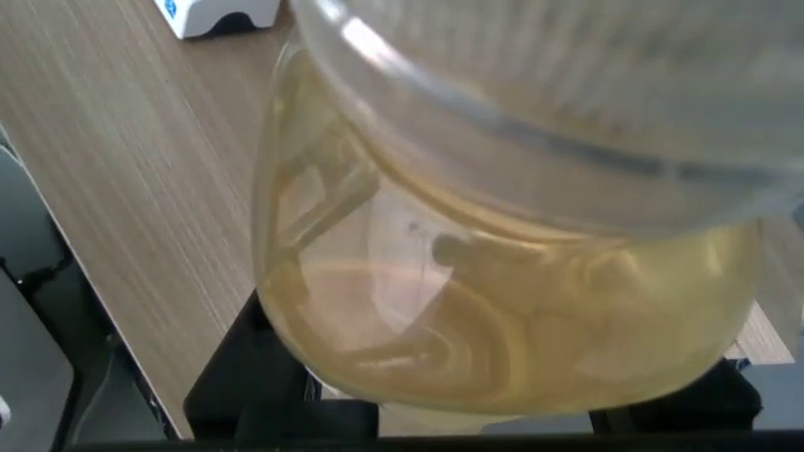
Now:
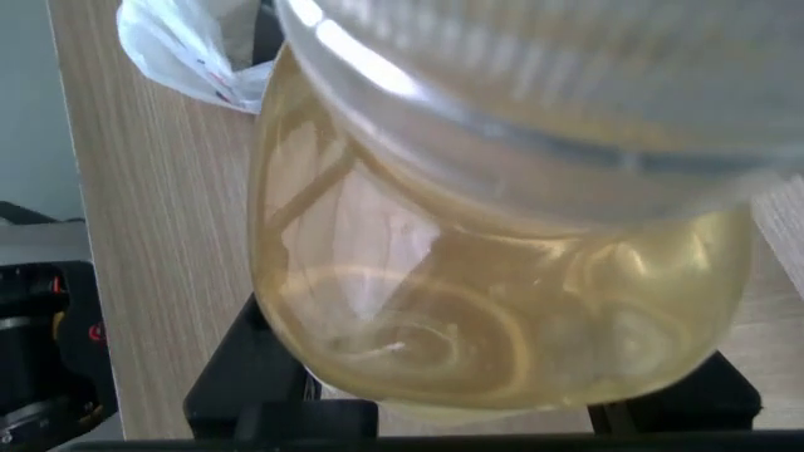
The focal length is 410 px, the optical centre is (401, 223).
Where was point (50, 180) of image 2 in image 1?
out of view
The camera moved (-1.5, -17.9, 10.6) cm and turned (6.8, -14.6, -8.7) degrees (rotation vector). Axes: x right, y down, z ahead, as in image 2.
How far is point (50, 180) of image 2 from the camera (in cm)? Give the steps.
Match in image 1: out of view, so can't triangulate
Depth by eye ≈ 87.4 cm
